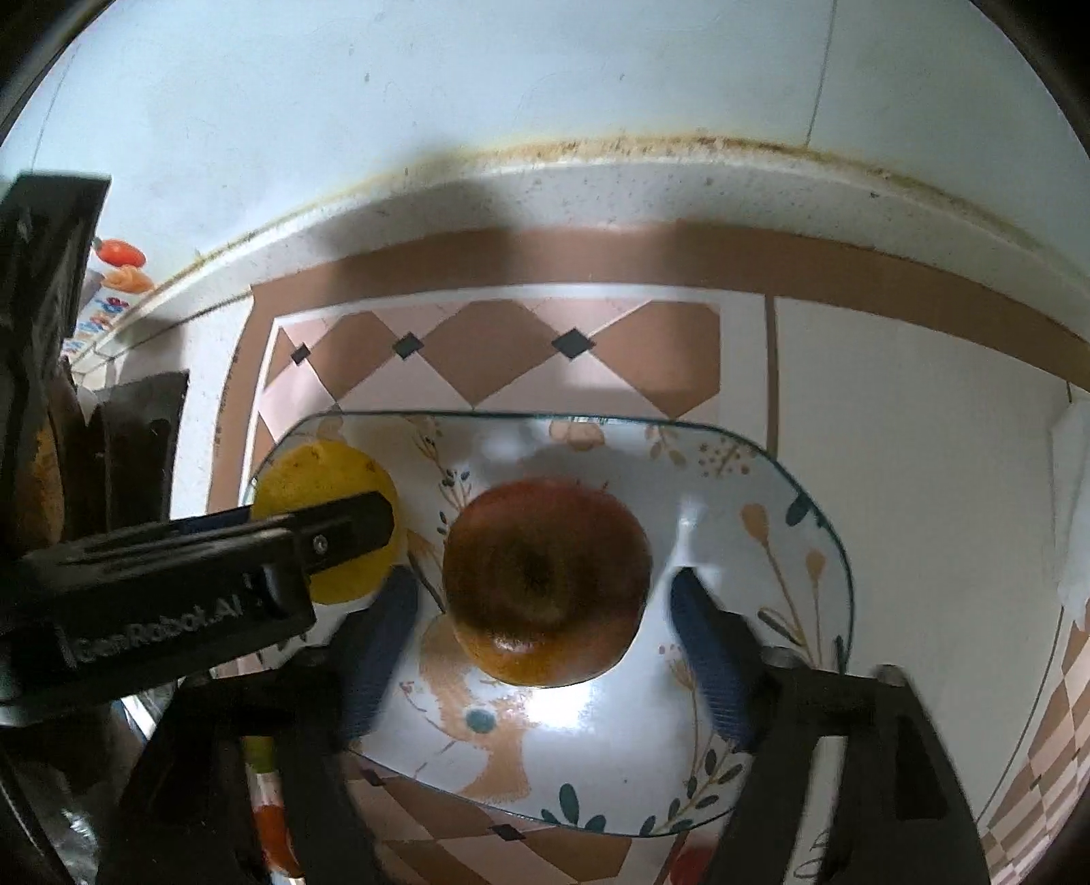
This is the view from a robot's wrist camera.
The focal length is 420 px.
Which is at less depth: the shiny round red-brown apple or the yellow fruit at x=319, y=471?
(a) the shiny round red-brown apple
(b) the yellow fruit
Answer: (a) the shiny round red-brown apple
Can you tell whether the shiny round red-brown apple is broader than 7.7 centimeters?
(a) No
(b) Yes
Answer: (a) No
